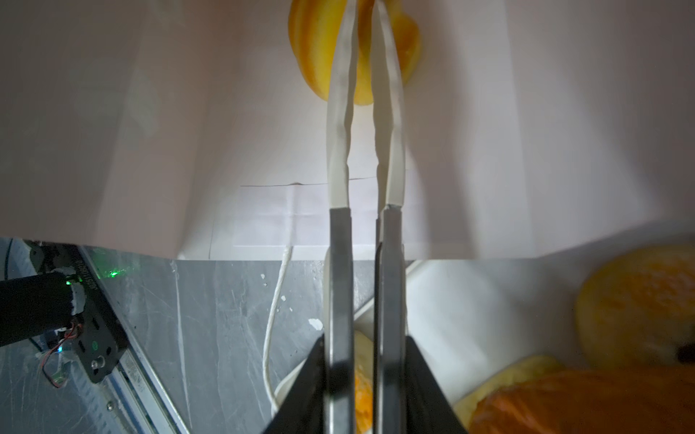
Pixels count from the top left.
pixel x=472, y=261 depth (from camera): 16.1 centimeters.
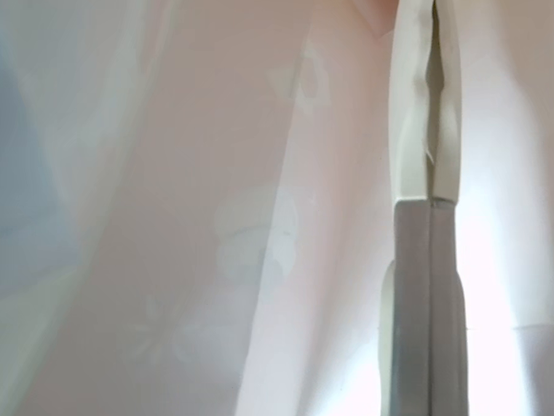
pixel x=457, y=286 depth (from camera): 8.3 centimeters.
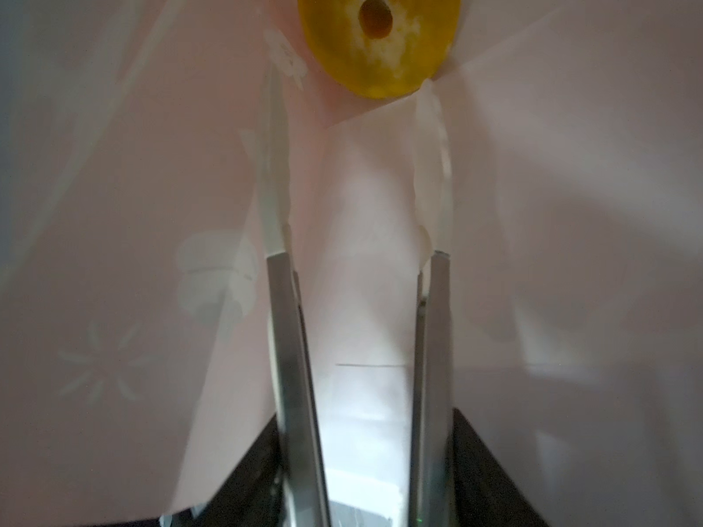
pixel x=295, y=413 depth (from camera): 8.3 centimeters.
